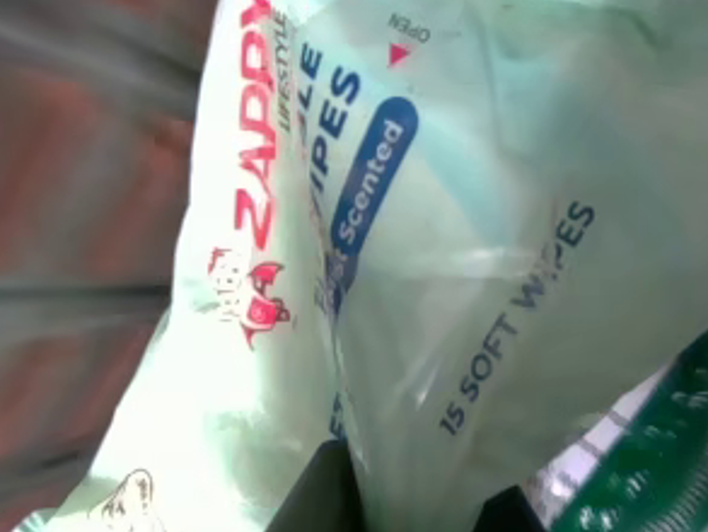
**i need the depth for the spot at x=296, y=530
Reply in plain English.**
Its depth is about 2.9 in.

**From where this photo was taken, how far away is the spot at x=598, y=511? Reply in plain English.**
That's 5.2 in.

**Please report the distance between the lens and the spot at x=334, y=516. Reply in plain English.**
Somewhere near 3.0 in.

